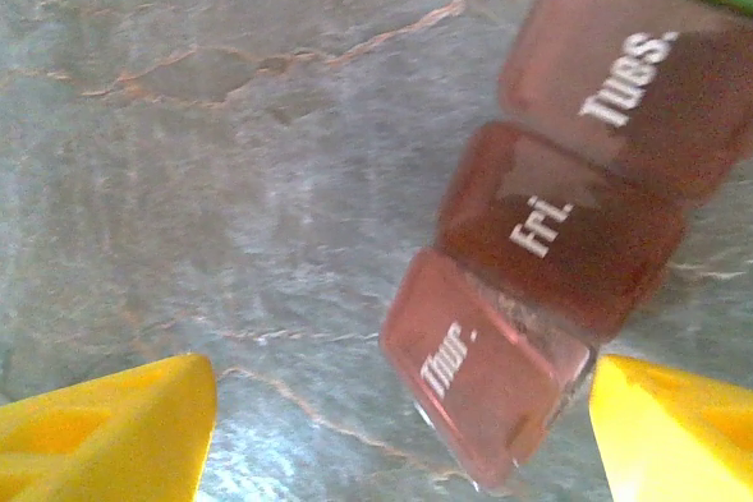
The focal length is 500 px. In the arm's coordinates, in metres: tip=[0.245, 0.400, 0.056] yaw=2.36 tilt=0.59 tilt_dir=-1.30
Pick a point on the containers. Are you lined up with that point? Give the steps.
Containers: at (588, 196)
Spot straight below the gripper: (437, 347)
Gap right in the picture ≈ 0.028 m
Gap up in the picture ≈ 0.035 m
Picture right, in the arm's axes = (cos(yaw), sin(yaw)) = (cos(2.36), sin(2.36)) = (-0.710, 0.704)
Picture up, in the arm's axes = (-sin(yaw), cos(yaw)) = (-0.704, -0.710)
Move = gap right · picture right + gap up · picture up = 0.028 · (-0.710, 0.704) + 0.035 · (-0.704, -0.710) = (-0.045, -0.005) m
Goal = tip + move = (0.245, 0.400) + (-0.045, -0.005) = (0.200, 0.395) m
Distance to move = √((-0.045)² + (-0.005)²) = 0.045 m
Lined up (within 0.02 m)? 0.045 ≥ 0.02, so no
